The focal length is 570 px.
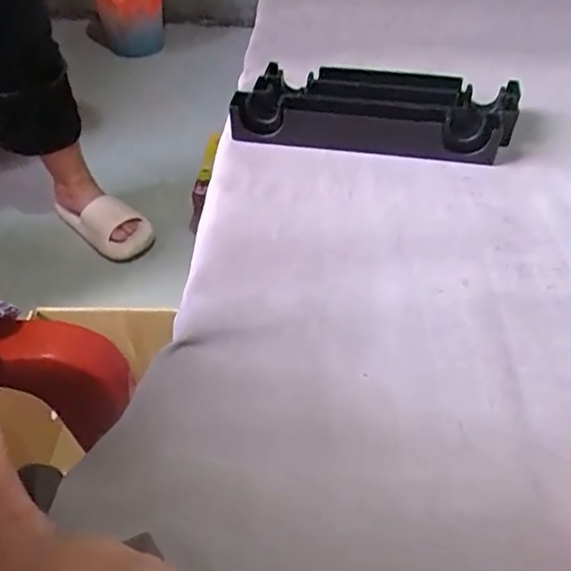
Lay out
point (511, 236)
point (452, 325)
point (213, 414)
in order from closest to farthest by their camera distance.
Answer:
1. point (213, 414)
2. point (452, 325)
3. point (511, 236)

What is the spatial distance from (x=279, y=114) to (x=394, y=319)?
19.1 centimetres

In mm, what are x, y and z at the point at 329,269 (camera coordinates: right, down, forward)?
(27, -10, 350)

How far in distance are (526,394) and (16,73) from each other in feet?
2.933

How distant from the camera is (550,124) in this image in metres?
0.465

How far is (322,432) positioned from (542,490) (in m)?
0.100

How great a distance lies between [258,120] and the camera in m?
0.435

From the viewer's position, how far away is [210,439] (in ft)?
0.906

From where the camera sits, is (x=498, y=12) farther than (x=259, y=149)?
Yes

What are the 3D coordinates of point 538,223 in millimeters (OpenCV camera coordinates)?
(166, -41, 375)

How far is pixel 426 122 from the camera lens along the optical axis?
417 millimetres

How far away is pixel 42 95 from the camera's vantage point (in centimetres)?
93.4

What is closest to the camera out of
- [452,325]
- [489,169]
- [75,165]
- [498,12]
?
[452,325]

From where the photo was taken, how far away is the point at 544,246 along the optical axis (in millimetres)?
362

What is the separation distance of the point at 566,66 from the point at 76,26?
162.1 cm

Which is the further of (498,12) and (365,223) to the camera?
(498,12)

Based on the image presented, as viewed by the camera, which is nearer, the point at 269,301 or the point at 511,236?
the point at 269,301

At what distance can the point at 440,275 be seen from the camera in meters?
0.347

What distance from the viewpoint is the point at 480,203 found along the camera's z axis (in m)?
0.387

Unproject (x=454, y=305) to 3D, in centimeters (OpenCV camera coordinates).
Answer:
(9.7, 1.1, 32.8)

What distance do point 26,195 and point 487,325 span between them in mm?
1145

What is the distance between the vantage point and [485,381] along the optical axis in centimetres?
29.1

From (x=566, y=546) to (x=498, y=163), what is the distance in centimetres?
27.9
